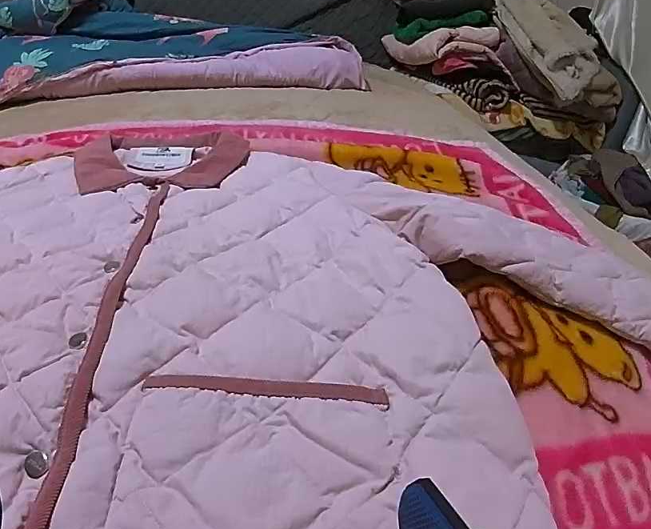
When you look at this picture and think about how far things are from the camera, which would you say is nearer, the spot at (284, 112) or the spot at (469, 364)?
The spot at (469, 364).
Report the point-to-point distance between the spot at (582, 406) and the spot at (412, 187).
40.4 centimeters.
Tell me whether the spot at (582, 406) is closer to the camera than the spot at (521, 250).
Yes.
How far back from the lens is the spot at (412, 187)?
66.9 centimeters.
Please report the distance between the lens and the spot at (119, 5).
163.5 centimeters.
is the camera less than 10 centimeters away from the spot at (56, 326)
No.
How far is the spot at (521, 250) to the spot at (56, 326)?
38.4 centimeters.
